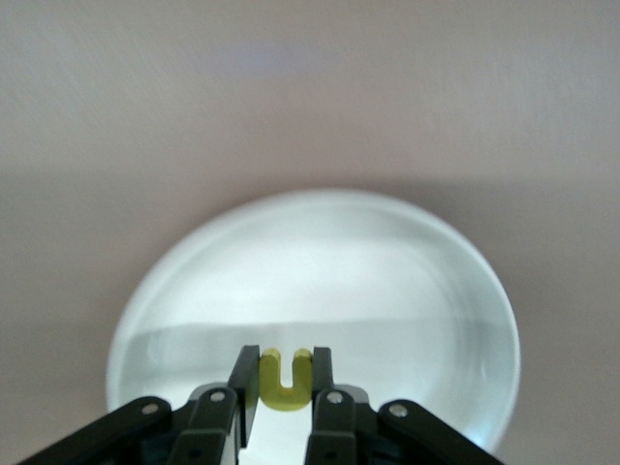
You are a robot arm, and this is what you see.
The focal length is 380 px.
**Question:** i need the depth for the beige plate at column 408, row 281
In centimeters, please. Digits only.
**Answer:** 19.6

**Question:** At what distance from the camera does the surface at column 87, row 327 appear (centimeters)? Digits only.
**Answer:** 18.7

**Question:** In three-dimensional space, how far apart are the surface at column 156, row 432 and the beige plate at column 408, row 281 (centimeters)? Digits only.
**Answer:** 13.4

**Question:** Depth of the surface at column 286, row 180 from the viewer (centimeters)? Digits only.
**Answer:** 18.2

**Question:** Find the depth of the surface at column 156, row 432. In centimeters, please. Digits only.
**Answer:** 10.4

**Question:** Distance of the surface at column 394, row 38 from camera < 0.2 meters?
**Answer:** yes

